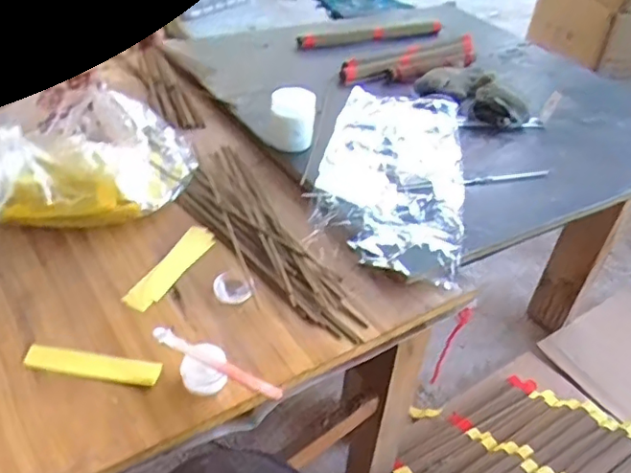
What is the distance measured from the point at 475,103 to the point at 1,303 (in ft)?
2.24

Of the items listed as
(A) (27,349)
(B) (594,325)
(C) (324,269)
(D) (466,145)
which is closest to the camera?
(A) (27,349)

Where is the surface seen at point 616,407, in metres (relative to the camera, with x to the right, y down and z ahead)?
(0.547, 0.311, 1.053)

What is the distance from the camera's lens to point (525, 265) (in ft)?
4.20

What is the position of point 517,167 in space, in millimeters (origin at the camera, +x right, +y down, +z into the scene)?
(297, -102, 853)

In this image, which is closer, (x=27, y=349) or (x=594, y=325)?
(x=27, y=349)

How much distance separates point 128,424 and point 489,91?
0.71m

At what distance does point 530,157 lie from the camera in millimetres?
860

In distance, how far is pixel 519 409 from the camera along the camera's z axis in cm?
94.4

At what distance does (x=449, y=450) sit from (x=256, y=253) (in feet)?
1.60

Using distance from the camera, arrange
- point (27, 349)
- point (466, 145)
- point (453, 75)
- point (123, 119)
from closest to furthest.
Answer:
point (27, 349) < point (123, 119) < point (466, 145) < point (453, 75)

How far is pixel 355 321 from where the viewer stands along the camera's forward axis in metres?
0.55

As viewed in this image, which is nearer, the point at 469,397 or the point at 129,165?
the point at 129,165

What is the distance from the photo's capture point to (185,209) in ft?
2.17

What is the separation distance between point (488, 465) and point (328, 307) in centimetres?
43.5

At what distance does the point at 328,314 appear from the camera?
55.1 centimetres

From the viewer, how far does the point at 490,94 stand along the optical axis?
2.904 ft

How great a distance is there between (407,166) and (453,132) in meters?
0.14

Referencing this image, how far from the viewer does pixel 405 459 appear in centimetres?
87.5

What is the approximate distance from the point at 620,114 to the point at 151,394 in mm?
996

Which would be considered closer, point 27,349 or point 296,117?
point 27,349

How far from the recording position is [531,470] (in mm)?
775

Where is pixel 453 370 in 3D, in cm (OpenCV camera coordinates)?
(25.9, 25.2, 108.9)
